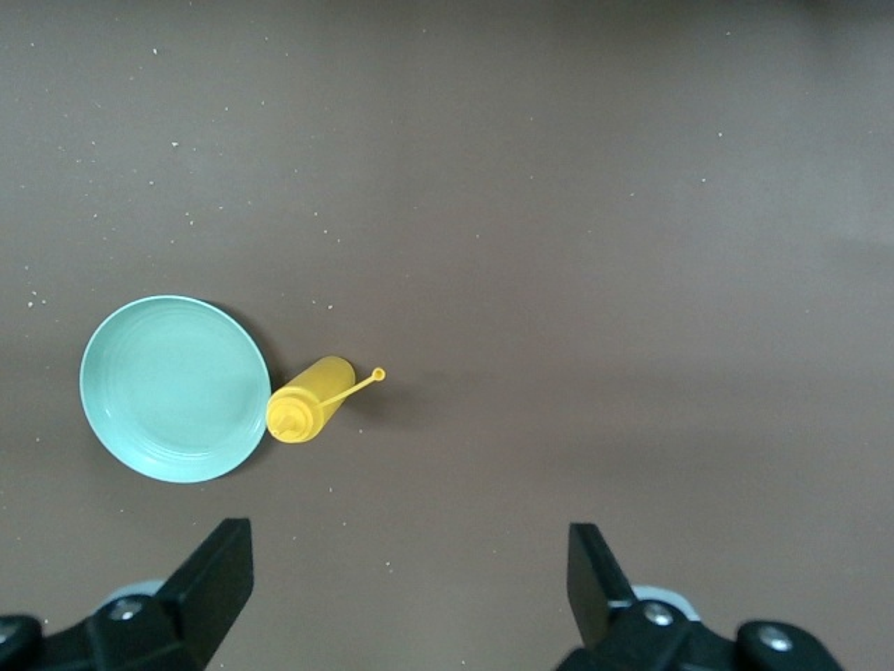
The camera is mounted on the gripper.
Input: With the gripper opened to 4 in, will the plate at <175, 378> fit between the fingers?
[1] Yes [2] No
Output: [2]
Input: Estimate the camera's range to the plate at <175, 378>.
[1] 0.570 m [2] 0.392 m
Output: [1]
